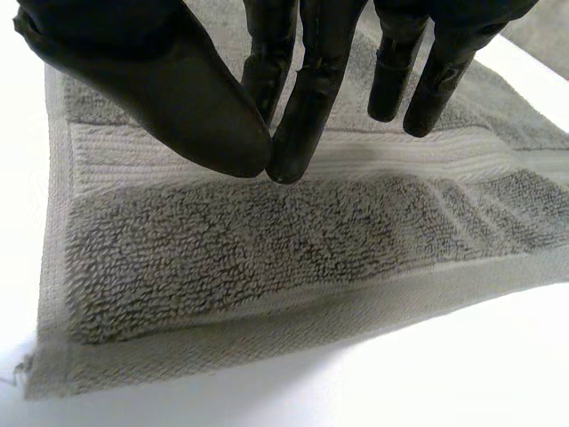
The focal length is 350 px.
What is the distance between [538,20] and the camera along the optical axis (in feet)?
1.862

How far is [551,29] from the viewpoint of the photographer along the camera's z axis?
55.8 cm

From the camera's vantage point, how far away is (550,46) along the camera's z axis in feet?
1.844

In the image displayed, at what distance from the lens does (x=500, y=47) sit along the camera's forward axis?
0.550 m

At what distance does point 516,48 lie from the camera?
585mm
